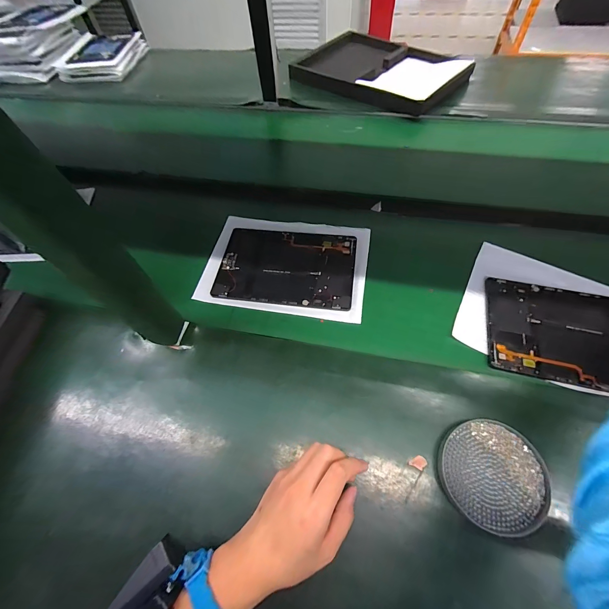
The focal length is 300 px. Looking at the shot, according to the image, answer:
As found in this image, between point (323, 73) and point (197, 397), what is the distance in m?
0.864

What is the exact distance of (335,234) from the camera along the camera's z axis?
555 mm

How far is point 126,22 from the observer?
185.6 cm

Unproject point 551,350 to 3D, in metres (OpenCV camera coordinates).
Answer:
(0.354, 0.066, 0.425)

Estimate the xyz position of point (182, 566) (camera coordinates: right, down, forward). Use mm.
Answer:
(-117, 250, 284)

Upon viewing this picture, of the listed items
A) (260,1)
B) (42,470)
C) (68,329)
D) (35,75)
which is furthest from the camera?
(35,75)

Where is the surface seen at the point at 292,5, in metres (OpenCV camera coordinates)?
(-0.071, -1.842, 1.832)

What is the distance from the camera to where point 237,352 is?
1.460 ft

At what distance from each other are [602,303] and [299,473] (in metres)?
0.519

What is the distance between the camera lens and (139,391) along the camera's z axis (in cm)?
43.8

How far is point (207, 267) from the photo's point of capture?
0.527 meters

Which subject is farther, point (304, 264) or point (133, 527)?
point (304, 264)

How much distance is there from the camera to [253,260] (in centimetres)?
53.2

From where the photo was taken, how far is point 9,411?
1.446ft

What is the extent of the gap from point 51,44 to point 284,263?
108.4cm

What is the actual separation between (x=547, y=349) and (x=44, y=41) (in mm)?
1462

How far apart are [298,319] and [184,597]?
0.332m

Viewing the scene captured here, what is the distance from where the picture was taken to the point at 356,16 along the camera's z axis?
6.249 ft

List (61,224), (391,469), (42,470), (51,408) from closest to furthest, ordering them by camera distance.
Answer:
(61,224) → (391,469) → (42,470) → (51,408)

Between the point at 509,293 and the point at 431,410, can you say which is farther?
the point at 509,293

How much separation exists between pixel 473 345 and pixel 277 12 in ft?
7.703

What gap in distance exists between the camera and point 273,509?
29.6 cm

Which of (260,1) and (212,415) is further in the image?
(260,1)
